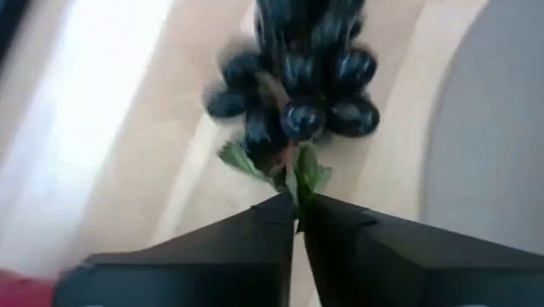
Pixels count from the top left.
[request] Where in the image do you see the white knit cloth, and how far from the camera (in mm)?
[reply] can't see any white knit cloth
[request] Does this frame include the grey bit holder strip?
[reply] no
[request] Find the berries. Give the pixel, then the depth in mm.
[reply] (298,77), 127 mm
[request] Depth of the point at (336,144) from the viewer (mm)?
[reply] 168
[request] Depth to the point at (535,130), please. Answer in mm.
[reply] 152
